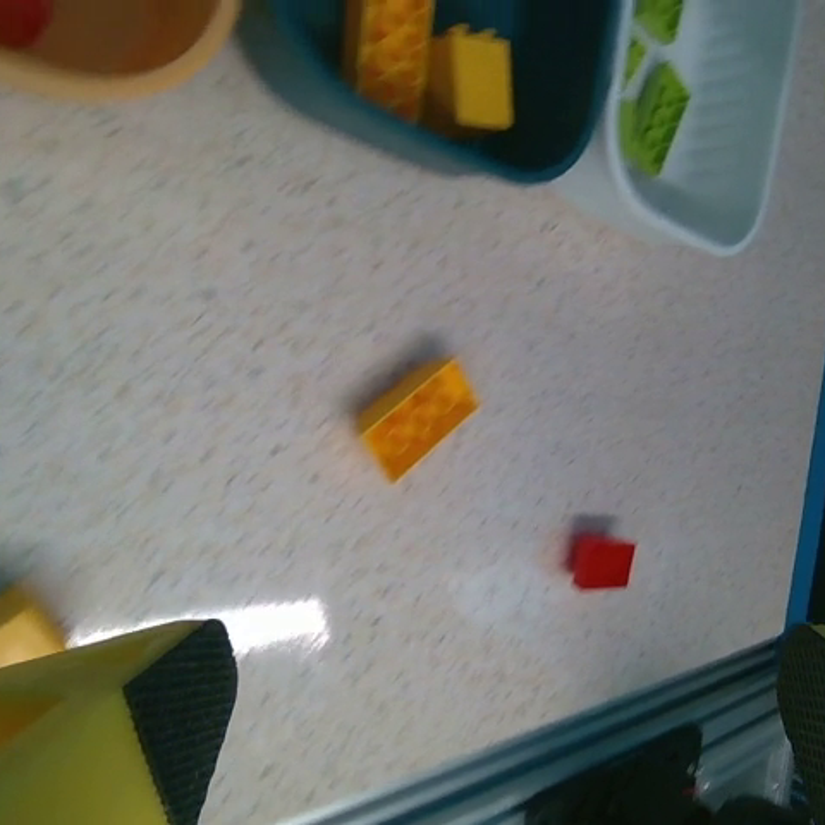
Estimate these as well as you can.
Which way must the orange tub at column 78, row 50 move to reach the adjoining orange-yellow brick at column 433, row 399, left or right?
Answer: right
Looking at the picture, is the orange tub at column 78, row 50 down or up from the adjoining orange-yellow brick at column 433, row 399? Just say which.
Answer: up
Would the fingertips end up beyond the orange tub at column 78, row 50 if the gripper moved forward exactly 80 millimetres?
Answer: no
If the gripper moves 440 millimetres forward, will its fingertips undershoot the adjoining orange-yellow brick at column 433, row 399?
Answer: no
